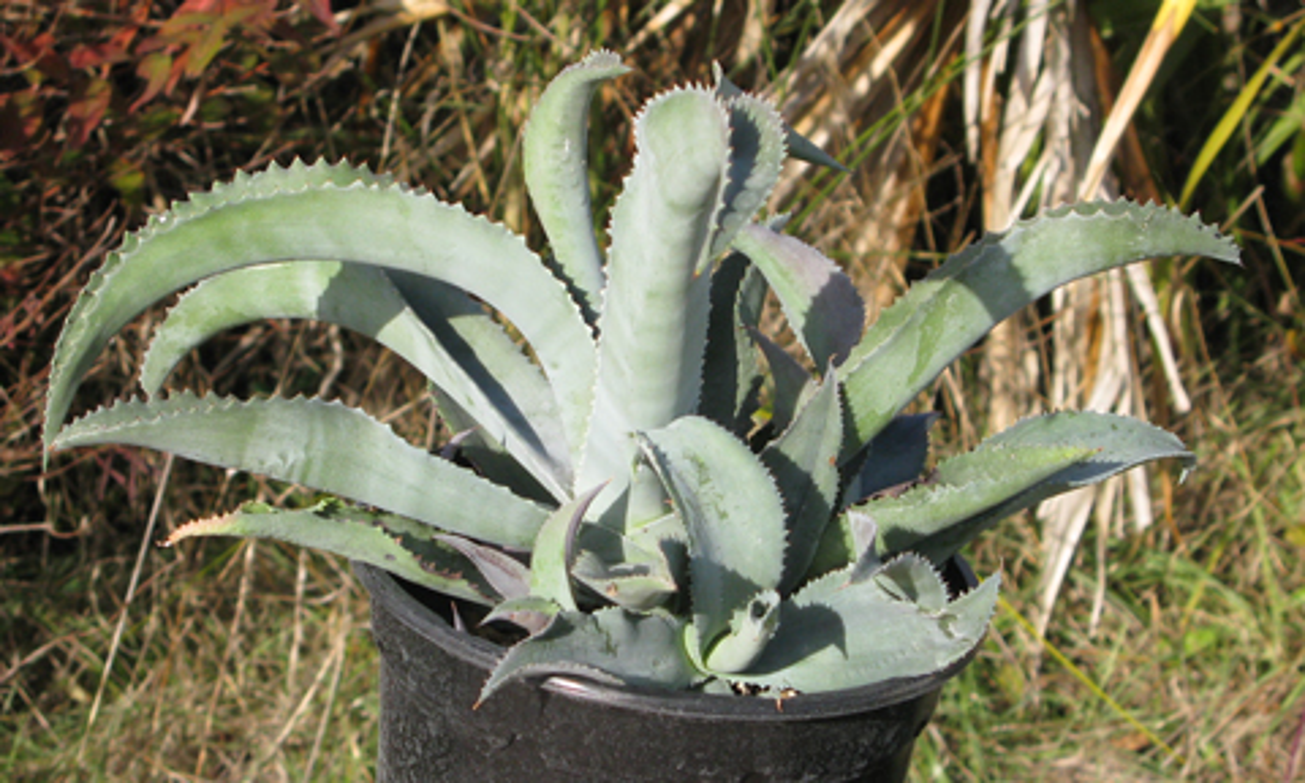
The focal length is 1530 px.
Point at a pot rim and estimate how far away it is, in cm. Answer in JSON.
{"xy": [653, 697], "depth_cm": 64.5}
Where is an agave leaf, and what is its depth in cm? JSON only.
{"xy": [330, 237], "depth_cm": 65.0}
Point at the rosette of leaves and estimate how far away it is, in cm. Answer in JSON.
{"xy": [626, 403], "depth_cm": 66.5}
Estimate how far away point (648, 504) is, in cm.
70.2
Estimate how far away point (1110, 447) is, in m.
0.716
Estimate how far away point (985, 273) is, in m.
0.704
